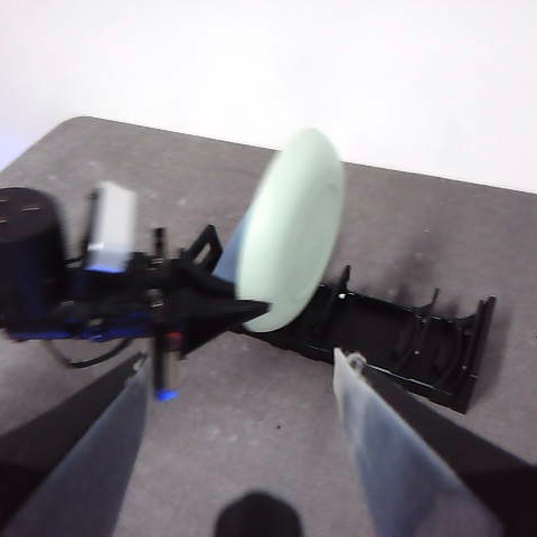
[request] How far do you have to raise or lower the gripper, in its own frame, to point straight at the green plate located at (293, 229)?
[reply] Down 57 millimeters
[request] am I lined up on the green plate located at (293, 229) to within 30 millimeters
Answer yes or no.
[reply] No
